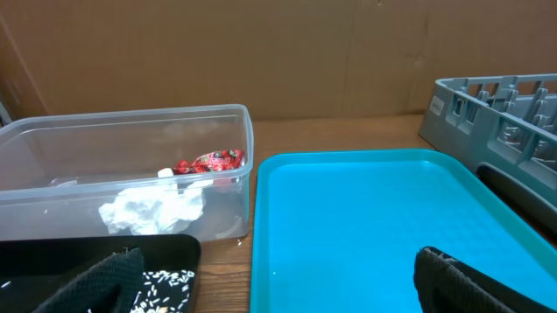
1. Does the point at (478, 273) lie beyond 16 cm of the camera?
No.
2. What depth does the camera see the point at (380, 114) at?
Approximately 62.8 cm.
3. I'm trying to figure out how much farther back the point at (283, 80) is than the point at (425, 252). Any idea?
Approximately 49.1 cm.
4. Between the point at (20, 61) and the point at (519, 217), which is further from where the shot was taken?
The point at (20, 61).
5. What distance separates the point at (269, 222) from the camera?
Approximately 34.6 cm.
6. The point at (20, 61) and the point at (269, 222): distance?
Approximately 60.2 cm.
